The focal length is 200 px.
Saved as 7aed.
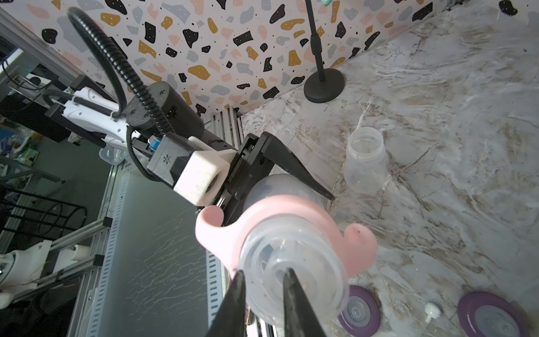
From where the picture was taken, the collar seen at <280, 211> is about 0.112 m away.
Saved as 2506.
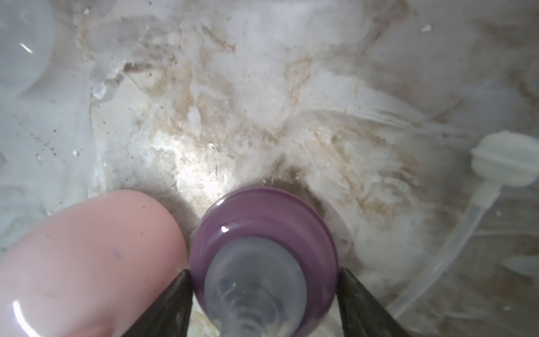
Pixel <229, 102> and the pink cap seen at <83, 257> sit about 0.079 m from each other.
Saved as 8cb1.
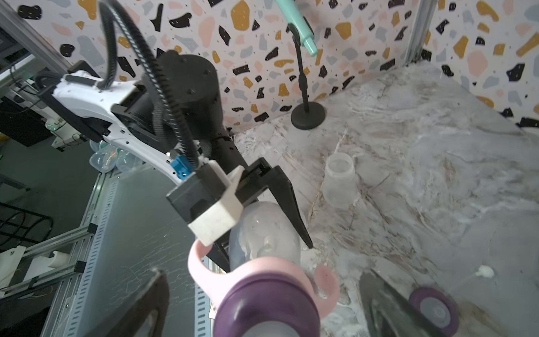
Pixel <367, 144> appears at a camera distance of 0.578 m.
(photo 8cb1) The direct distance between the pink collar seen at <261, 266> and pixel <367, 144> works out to 0.546 m.
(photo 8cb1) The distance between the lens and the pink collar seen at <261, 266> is 0.127 m.
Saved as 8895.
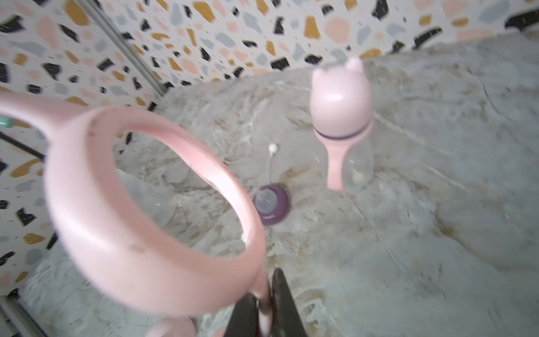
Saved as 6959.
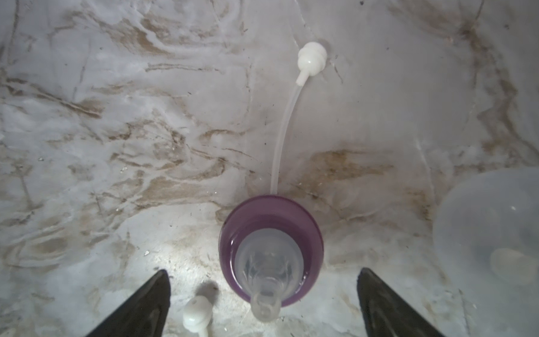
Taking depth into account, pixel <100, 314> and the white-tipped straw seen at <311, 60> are 0.226 m apart.
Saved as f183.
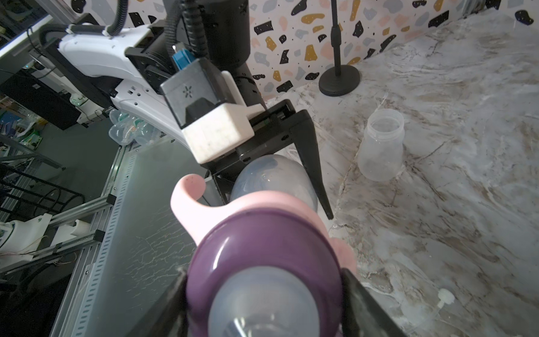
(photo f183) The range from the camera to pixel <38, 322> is 0.614 m.
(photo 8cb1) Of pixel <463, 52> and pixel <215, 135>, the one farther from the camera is pixel <463, 52>.
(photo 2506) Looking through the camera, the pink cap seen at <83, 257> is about 0.072 m away.
